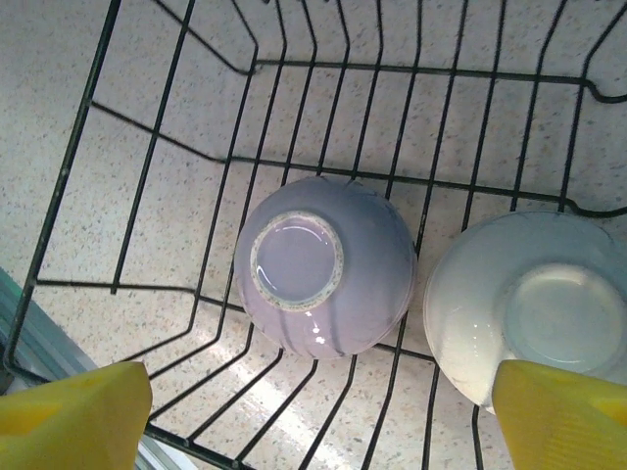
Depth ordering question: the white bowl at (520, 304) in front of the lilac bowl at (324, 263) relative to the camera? yes
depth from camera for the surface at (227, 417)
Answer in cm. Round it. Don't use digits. twenty-nine centimetres
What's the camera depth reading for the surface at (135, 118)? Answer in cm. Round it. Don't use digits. thirty-six centimetres
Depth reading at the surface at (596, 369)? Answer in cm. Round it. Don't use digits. fifteen centimetres
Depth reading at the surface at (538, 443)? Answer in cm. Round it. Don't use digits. eight centimetres
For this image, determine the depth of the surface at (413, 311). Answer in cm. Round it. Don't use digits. twenty-six centimetres
